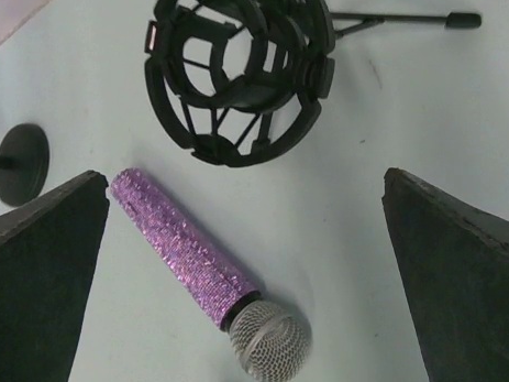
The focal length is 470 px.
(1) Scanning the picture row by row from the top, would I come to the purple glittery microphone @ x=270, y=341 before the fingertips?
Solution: no
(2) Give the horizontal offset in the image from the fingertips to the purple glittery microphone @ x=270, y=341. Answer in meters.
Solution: 0.017 to the right
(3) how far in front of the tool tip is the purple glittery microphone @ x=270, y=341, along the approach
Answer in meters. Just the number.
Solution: 0.007
